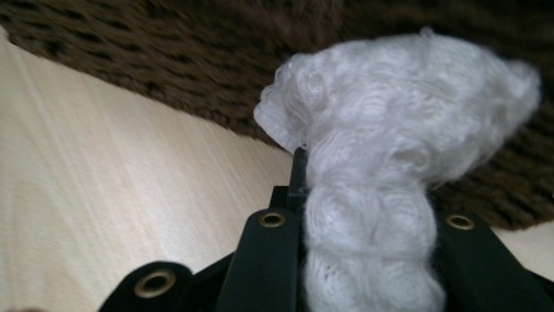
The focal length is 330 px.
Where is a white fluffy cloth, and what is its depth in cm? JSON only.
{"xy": [403, 107], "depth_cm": 6.4}
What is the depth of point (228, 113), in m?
0.14
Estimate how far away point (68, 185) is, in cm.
13.7
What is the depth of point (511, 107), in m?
0.06
